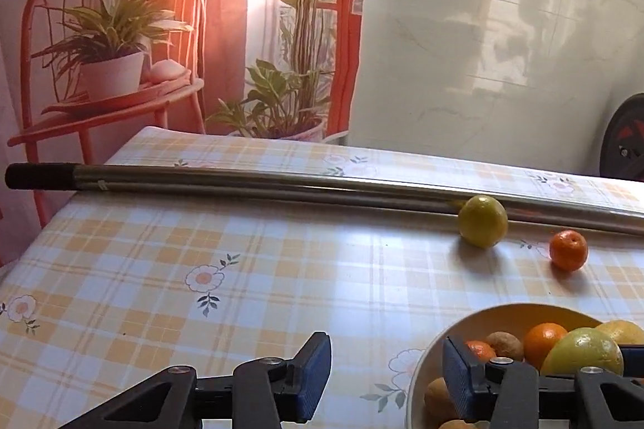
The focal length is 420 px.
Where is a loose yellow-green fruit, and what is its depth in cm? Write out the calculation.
Location: (482, 220)
Opposite edges: (483, 195), (483, 249)
Apparent span = 249 - 195 = 54 px
Real span ~ 4.9 cm
Depth = focal length * real span / apparent span = 420 * 4.9 / 54 = 38.1 cm
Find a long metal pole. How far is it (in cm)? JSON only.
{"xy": [337, 191], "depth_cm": 39.9}
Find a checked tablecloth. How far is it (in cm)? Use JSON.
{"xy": [169, 269], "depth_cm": 30.7}
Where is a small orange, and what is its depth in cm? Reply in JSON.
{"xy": [568, 250], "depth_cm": 36.0}
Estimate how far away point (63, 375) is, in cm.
20.9
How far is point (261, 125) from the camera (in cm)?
103.2
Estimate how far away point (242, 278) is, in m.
0.31
